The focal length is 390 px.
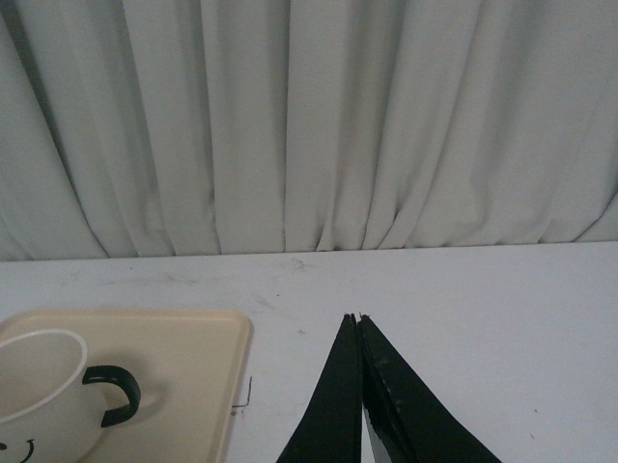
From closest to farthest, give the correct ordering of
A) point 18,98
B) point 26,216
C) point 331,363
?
point 331,363
point 18,98
point 26,216

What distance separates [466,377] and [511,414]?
52 millimetres

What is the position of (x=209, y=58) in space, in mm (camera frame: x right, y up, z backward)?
(-105, 187, -401)

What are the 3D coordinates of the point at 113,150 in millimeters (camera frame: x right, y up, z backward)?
(-232, 101, -453)

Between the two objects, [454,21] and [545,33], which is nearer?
[454,21]

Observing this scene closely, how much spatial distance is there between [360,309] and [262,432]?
202mm

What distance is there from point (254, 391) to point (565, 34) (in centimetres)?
51.7

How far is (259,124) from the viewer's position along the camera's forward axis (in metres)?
0.457

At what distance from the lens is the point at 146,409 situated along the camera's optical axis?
0.370m

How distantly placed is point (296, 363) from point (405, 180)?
0.276 metres

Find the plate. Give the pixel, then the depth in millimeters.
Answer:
(183, 347), 440 millimeters

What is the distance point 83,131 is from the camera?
454mm

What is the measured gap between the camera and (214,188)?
1.641 ft

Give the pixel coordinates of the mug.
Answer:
(39, 395)

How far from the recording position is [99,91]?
413 millimetres

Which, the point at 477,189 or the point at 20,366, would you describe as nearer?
the point at 20,366

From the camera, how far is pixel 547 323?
1.563ft

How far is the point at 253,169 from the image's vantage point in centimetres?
49.2

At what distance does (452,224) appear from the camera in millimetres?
583
